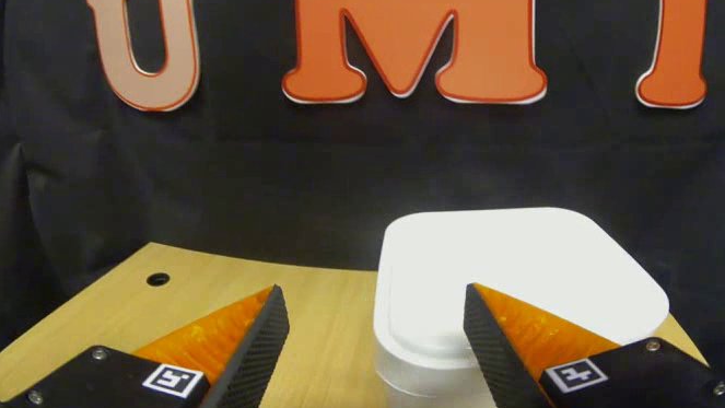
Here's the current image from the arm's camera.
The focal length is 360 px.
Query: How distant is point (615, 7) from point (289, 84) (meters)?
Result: It's about 0.465 meters.
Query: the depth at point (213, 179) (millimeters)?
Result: Close to 584 millimeters.
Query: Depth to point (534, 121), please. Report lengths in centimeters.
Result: About 41.9 centimeters from the camera.
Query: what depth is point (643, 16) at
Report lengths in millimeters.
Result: 288 millimeters or so.
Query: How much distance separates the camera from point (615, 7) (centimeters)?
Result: Roughly 29.3 centimeters from the viewpoint.
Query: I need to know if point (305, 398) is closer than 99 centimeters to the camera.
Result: yes
